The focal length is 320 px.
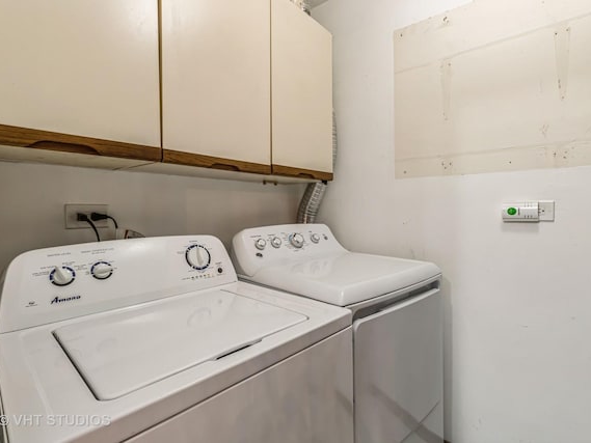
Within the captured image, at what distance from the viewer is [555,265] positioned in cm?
115

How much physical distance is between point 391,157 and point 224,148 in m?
0.84

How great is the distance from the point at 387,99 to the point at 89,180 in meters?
1.33

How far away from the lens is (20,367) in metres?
0.57

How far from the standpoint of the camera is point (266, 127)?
49.0 inches

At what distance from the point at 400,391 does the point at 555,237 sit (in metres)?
0.78

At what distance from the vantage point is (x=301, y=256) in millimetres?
1418

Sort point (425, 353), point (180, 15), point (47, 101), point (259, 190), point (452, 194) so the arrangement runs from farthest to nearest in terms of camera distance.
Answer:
point (259, 190)
point (452, 194)
point (425, 353)
point (180, 15)
point (47, 101)

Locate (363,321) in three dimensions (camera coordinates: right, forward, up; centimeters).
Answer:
(19, 88, -28)

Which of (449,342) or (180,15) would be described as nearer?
(180,15)

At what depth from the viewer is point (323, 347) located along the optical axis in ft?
2.45

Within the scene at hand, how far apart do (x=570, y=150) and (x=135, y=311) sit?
1498mm

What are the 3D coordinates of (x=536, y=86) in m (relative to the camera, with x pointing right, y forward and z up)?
(0.88, 1.17, 0.49)

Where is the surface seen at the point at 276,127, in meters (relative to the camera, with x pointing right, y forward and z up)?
(-0.08, 1.29, 0.38)

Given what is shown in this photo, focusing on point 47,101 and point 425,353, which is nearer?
point 47,101

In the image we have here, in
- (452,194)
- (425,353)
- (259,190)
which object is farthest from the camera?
(259,190)

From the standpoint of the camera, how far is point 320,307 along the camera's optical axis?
34.5 inches

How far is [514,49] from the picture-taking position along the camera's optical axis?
1.21 metres

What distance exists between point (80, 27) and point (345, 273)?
102cm

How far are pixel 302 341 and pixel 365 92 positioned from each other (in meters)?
1.35

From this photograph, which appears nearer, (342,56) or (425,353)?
(425,353)

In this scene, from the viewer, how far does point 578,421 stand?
1.13 m

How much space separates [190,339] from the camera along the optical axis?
2.20 feet
